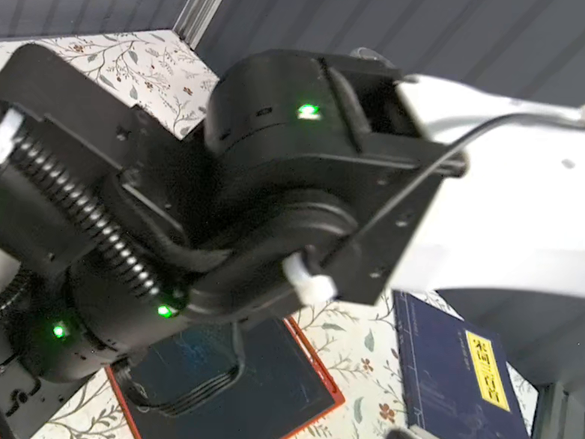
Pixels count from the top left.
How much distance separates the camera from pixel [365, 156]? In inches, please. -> 6.3 inches, roughly.
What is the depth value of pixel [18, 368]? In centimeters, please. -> Pixel [18, 368] sits about 22.5 centimeters away.
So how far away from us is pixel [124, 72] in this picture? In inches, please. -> Looks like 26.0 inches.
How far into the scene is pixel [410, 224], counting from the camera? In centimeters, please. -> About 16.8 centimeters from the camera.
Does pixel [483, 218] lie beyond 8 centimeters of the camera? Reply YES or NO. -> YES
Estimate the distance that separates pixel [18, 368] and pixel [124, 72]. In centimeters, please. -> I get 51.6 centimeters.
